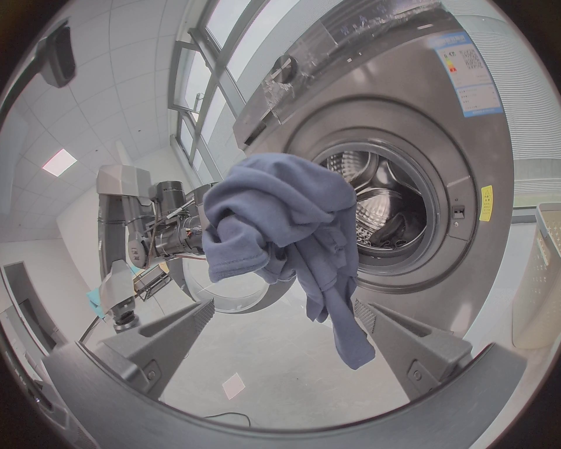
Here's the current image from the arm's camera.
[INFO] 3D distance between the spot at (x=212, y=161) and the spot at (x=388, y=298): 2851 mm.
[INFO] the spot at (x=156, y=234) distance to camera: 212 mm.
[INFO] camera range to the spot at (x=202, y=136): 2191 mm.
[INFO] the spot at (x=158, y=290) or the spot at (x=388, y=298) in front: The spot at (x=388, y=298).
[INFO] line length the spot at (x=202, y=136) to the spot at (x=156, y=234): 2725 mm.
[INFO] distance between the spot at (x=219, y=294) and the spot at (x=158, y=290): 2541 mm.
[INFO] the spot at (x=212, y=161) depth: 2403 mm.
